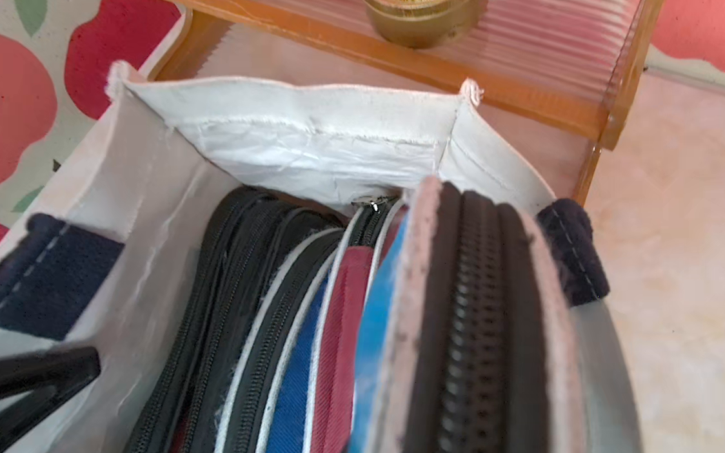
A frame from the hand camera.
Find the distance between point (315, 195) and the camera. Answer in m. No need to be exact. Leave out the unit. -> 0.25
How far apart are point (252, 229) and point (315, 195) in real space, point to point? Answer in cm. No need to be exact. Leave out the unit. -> 4
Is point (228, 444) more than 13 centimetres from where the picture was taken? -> Yes.
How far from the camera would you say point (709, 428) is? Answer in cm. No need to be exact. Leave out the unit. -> 31
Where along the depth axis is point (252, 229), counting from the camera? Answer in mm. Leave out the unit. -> 238
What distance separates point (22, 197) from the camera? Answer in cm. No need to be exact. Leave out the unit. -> 63
